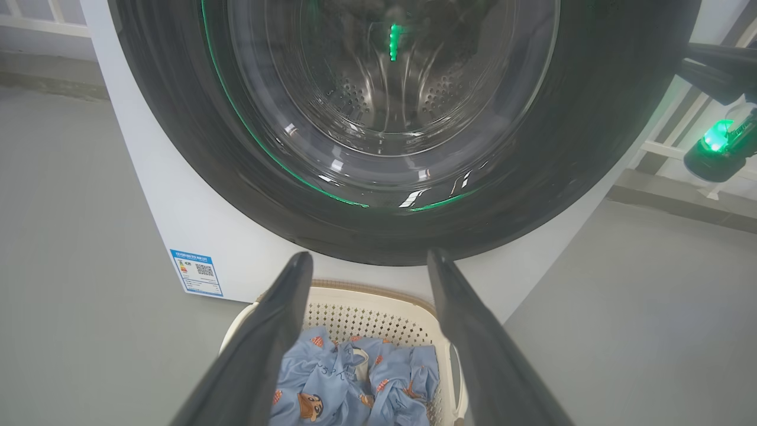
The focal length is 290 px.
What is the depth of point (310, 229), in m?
0.358
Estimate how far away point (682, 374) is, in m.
0.555
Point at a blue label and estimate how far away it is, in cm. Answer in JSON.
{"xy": [196, 273], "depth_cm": 46.8}
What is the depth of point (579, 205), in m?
0.351
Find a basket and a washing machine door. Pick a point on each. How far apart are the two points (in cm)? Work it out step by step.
Basket: pixel (366, 307), depth ≈ 46.2 cm
Washing machine door: pixel (591, 147), depth ≈ 27.3 cm
Offset in the image plane ≈ 30.7 cm
Depth offset = 46.2 − 27.3 = 18.9 cm
Distance = √(offset in the image plane² + depth offset²) = √(30.7² + 18.9²) = 36.1 cm
